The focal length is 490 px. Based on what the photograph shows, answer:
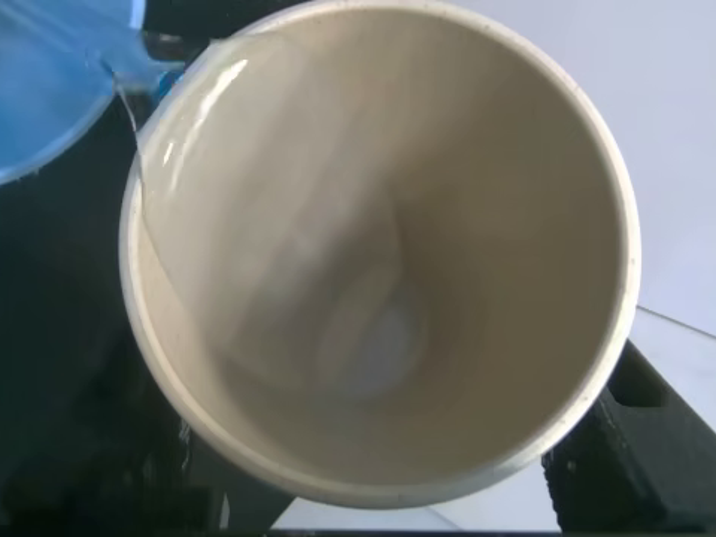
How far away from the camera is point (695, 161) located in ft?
1.354

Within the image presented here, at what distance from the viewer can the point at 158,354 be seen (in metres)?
0.063

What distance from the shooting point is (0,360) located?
0.648ft

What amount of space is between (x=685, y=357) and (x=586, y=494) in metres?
0.411

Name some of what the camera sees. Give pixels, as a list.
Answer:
- cream cup (388, 255)

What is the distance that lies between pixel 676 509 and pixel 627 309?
0.026 meters

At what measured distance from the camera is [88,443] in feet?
0.221

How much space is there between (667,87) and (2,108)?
468mm

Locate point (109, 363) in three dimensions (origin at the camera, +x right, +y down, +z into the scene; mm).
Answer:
(-42, 16, 79)

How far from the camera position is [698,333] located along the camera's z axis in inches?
16.33

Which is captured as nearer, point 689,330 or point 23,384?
point 23,384

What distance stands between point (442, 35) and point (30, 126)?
0.274 feet

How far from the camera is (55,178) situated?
196mm

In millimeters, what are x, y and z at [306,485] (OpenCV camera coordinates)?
(-7, 27, 60)

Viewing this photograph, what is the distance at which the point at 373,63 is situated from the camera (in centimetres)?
9.2

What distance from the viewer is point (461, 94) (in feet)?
0.305

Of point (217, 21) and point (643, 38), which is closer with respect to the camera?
point (217, 21)
